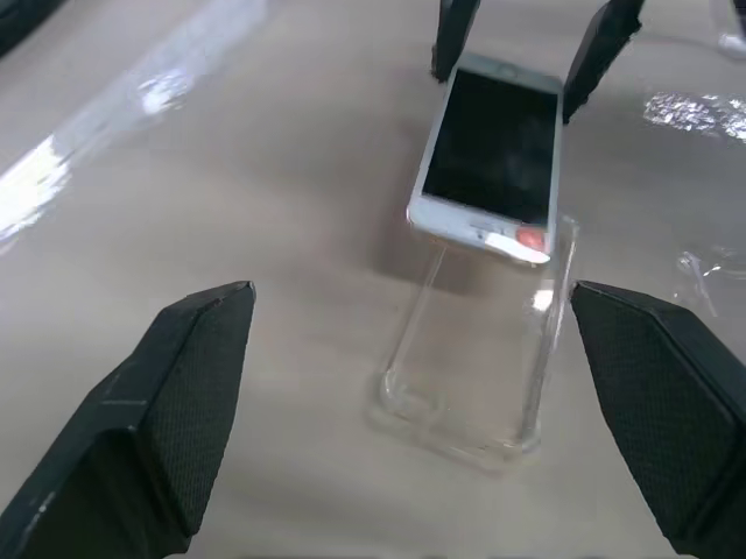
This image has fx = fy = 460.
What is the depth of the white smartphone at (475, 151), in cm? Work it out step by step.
Real span ≈ 5.5 cm
Opposite edges: (429, 138), (557, 174)
Span in the image = √((557 - 429)² + (174 - 138)²) = 133 px
Distance from the camera = focal length × real span / span in the image = 460 × 5.5 / 133 = 19.0 cm
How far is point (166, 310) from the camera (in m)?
0.078
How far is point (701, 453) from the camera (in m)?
0.062
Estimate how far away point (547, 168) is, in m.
0.189
